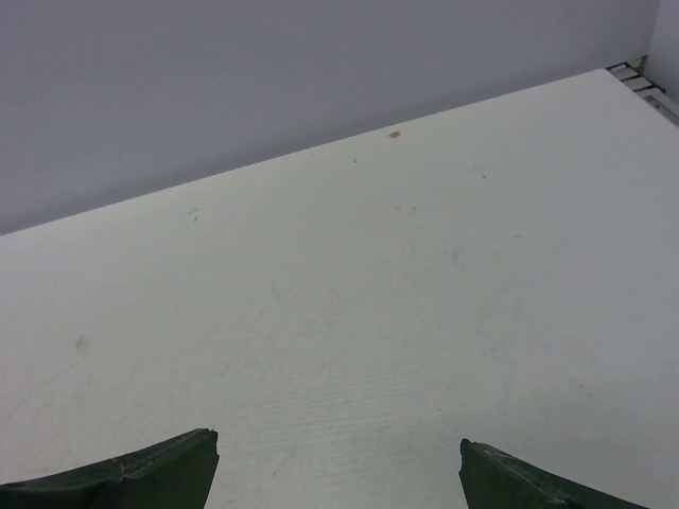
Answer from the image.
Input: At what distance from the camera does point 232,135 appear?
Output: 55.3 cm
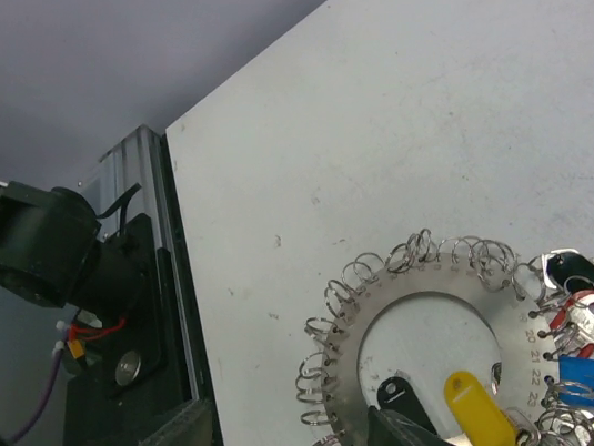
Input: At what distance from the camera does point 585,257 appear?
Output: 23.4 cm
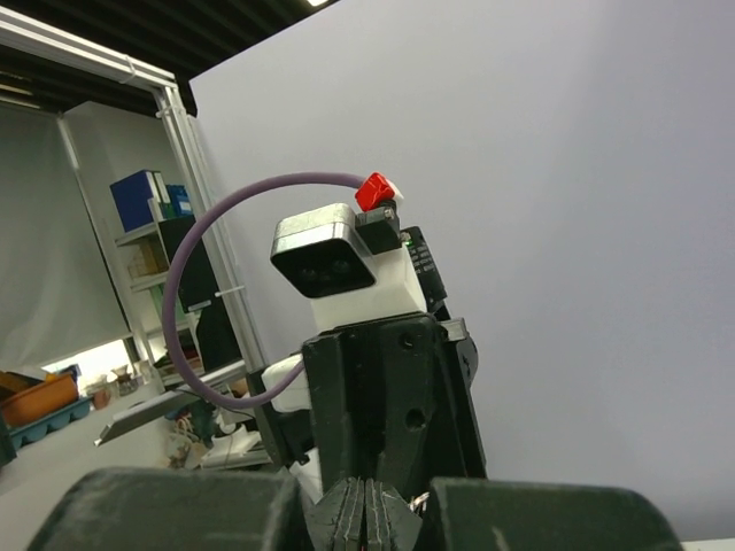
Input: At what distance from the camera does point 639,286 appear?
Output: 62.6 cm
